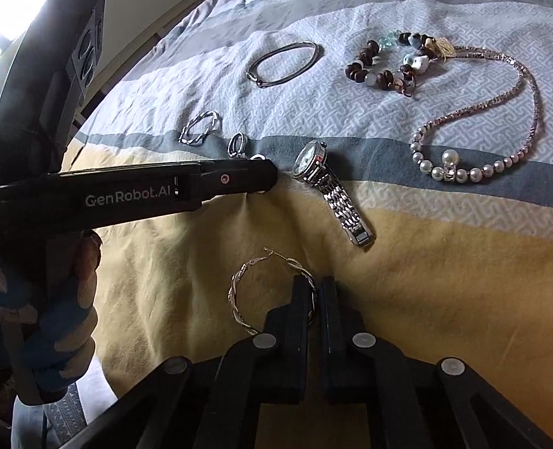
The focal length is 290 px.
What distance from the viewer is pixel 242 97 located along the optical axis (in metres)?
0.224

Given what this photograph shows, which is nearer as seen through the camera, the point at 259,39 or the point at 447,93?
the point at 447,93

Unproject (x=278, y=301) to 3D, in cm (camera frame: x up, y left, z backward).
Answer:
(-3.2, 0.0, -11.7)

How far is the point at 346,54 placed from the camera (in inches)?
7.18

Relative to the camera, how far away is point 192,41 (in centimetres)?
51.8

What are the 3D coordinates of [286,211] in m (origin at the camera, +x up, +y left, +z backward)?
(0.006, -0.005, -0.139)

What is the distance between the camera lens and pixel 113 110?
0.520 meters

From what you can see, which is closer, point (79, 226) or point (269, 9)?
point (79, 226)

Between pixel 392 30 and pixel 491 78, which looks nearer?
pixel 491 78

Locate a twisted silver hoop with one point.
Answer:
[256, 289]

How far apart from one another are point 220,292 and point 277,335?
0.054 m

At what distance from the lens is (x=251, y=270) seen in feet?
0.429

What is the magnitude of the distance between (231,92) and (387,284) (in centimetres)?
21.7

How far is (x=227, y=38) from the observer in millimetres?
389

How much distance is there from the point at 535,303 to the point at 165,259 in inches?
7.21

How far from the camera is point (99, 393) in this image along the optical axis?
0.145m

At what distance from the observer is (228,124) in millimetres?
212

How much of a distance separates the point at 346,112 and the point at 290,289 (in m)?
0.100
